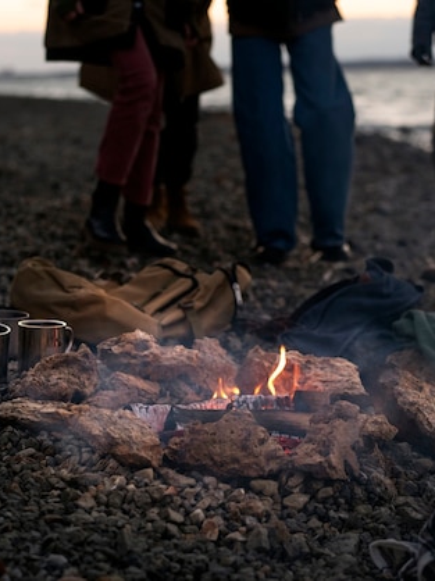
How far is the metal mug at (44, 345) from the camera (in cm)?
327.7
